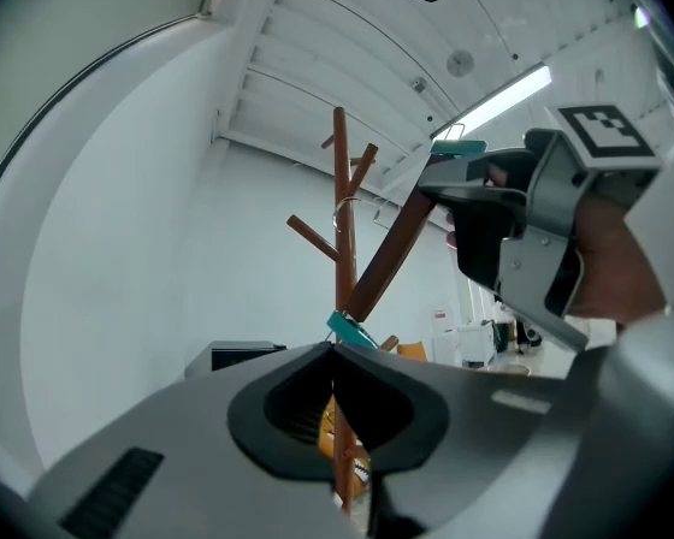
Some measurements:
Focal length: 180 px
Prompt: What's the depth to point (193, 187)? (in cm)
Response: 108.8 cm.

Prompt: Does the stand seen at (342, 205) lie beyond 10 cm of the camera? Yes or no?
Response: Yes.

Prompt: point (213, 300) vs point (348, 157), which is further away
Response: Point (213, 300).

